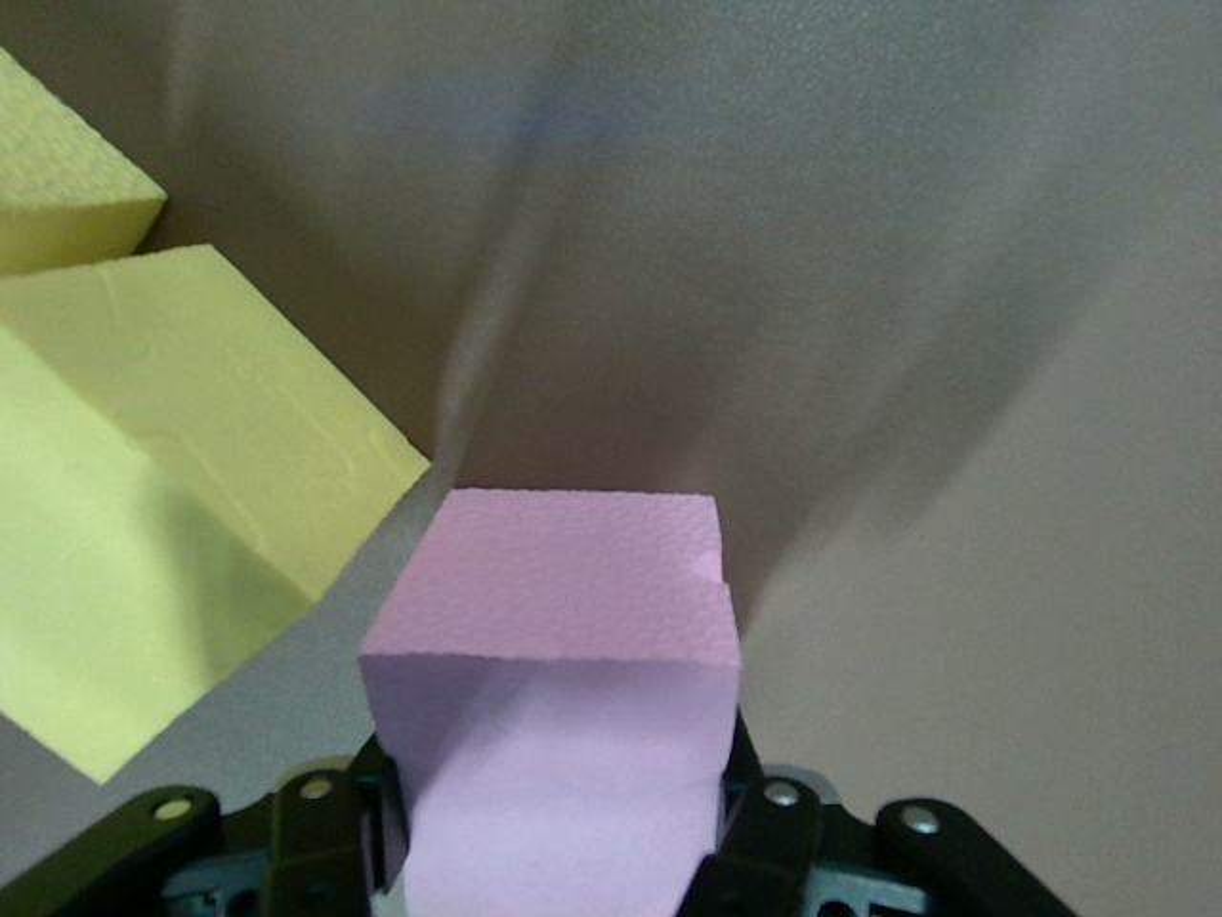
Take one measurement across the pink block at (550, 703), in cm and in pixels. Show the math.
True size: about 5.8 cm
Endpoints: (371, 703), (736, 703)
Size in the image = 736 - 371 = 365 px
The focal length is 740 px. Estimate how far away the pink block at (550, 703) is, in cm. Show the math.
Depth = focal length * true size / size in the image = 740 * 5.8 / 365 = 11.8 cm
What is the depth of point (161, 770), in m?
0.208
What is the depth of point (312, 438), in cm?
13.6
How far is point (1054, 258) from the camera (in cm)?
14.4
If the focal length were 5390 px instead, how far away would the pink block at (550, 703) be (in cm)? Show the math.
Depth = focal length * true size / size in the image = 5390 * 5.8 / 365 = 85.6 cm
